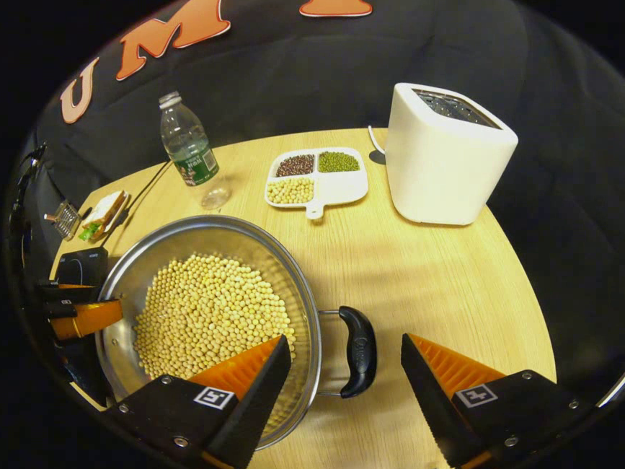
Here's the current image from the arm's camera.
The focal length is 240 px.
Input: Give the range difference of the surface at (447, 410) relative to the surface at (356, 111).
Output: Approximately -0.506 m
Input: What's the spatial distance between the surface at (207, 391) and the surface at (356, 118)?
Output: Approximately 0.687 m
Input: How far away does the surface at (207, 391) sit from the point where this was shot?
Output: Approximately 0.068 m
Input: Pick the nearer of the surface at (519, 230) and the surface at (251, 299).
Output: The surface at (251, 299)
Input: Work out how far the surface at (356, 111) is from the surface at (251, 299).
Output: Approximately 0.586 m
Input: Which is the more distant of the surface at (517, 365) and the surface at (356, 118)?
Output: The surface at (356, 118)
